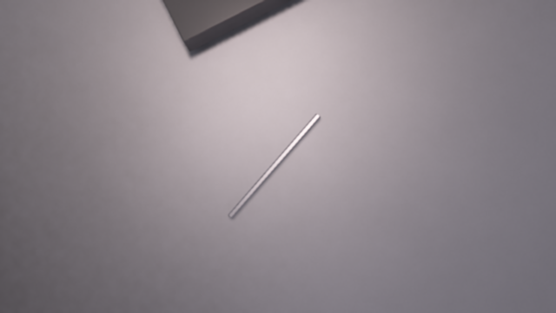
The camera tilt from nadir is 9 deg.
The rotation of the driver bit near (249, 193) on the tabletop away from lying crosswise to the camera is 49 deg.
